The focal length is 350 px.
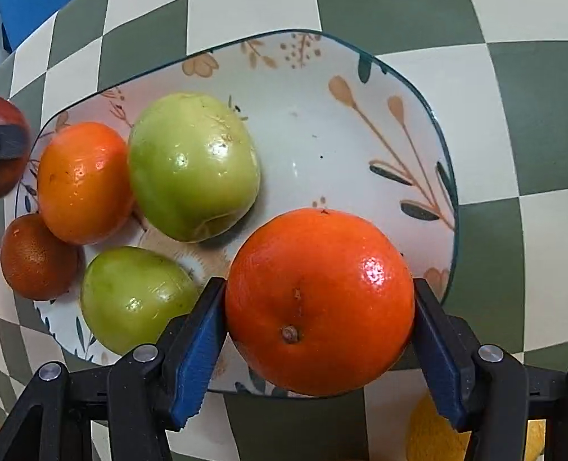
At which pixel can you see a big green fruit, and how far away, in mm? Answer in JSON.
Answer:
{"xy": [193, 166], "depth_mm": 116}

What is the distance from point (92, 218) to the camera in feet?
0.49

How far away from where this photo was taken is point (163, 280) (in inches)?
5.55

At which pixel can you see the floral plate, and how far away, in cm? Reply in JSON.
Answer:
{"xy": [347, 129], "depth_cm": 14.0}

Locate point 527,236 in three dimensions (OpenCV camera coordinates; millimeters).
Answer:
(108, 6, 127)

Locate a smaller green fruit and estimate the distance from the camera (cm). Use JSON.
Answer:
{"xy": [134, 297], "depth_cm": 13.4}

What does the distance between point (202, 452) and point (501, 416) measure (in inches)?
8.13

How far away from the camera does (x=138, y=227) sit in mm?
184

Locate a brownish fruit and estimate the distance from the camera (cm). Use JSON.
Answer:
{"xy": [38, 256], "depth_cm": 16.2}

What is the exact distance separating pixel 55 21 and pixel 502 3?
0.35 meters

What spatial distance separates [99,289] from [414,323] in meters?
0.13

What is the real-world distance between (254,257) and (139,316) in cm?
6.8

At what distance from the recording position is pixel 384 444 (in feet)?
0.51

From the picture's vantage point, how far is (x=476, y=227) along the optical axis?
135 millimetres

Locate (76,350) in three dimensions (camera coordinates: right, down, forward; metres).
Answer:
(-0.136, 0.081, 0.188)

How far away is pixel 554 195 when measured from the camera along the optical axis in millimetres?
121

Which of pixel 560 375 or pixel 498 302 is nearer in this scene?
pixel 560 375

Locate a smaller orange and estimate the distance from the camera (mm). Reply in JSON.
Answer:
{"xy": [84, 182], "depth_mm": 142}

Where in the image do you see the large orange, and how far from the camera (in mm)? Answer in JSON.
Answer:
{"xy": [319, 301], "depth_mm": 91}

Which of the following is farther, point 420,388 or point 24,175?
point 24,175

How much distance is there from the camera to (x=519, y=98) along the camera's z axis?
123 mm

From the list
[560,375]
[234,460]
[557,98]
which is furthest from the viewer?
[234,460]

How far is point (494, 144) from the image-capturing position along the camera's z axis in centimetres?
13.0
